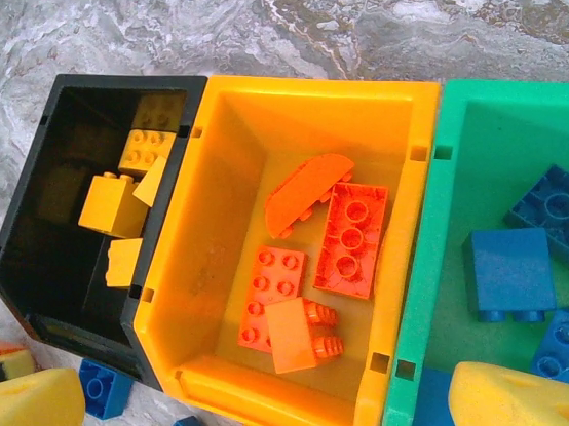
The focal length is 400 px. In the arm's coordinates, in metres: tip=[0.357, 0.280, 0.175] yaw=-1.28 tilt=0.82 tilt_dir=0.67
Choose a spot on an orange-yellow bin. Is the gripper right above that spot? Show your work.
Orange-yellow bin: pixel (259, 125)
Where the gripper would land: (363, 369)
Offset right in the image: about -0.042 m
Offset up in the image: about 0.140 m
Image right, in the arm's axes = (cos(yaw), sin(yaw)) = (cos(-1.28), sin(-1.28)) = (0.287, -0.958)
Image up, in the arm's axes = (-sin(yaw), cos(yaw)) = (0.958, 0.287)
Move = offset right * image right + offset up * image up = -0.042 * (0.287, -0.958) + 0.140 * (0.958, 0.287) = (0.122, 0.080) m
New position = tip + move = (0.357, 0.280) + (0.122, 0.080) = (0.479, 0.360) m
Length of the move = sqrt(0.122^2 + 0.080^2) = 0.146 m
Lined up (within 0.02 m)? 0.146 >= 0.02, so no
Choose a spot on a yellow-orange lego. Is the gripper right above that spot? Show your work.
Yellow-orange lego: pixel (113, 213)
Where the gripper would land: (363, 369)
Offset right in the image: about -0.156 m
Offset up in the image: about 0.105 m
Image right, in the arm's axes = (cos(yaw), sin(yaw)) = (cos(-1.28), sin(-1.28)) = (0.287, -0.958)
Image up, in the arm's axes = (-sin(yaw), cos(yaw)) = (0.958, 0.287)
Move = offset right * image right + offset up * image up = -0.156 * (0.287, -0.958) + 0.105 * (0.958, 0.287) = (0.056, 0.180) m
New position = tip + move = (0.357, 0.280) + (0.056, 0.180) = (0.413, 0.460) m
Length of the move = sqrt(0.056^2 + 0.180^2) = 0.189 m
Lined up (within 0.02 m)? 0.189 >= 0.02, so no
